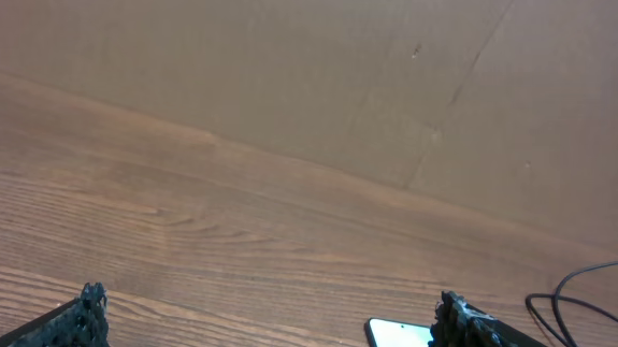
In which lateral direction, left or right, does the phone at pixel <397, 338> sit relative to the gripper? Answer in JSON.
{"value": "right"}
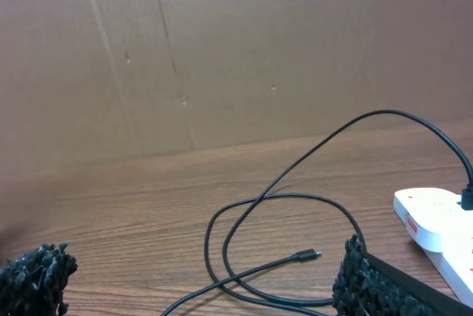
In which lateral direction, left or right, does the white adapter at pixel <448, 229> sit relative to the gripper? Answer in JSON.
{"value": "right"}
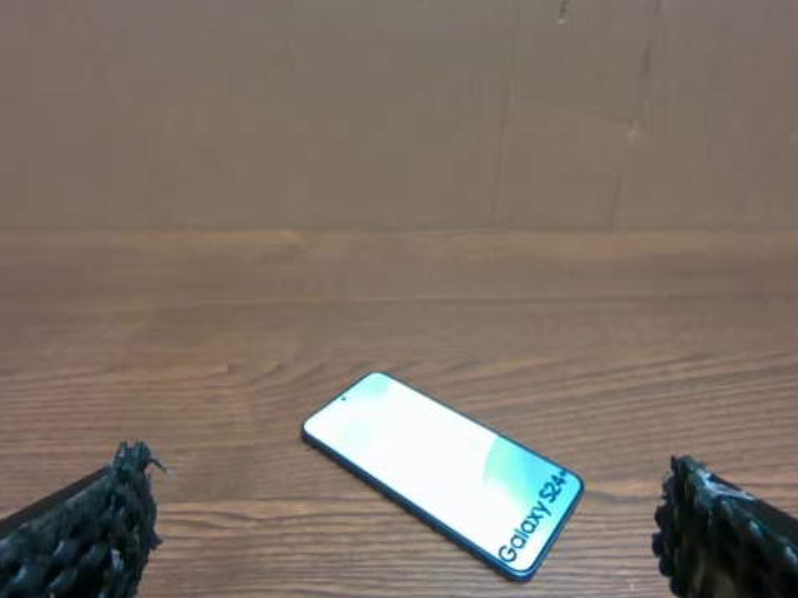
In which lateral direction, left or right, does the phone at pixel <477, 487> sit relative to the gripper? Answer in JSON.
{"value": "right"}
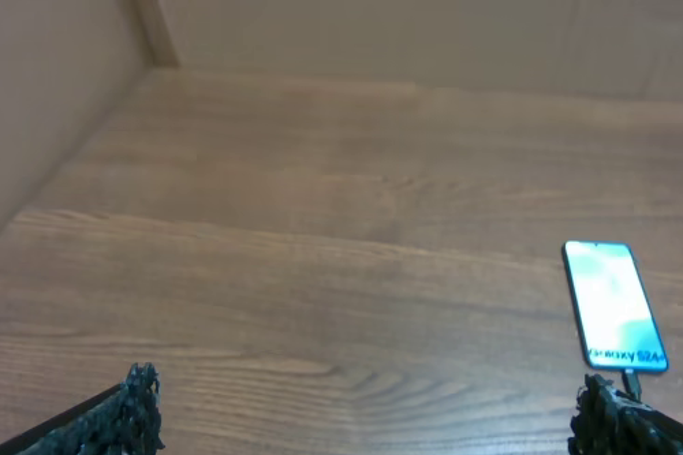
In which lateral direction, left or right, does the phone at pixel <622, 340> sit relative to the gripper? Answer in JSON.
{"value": "right"}
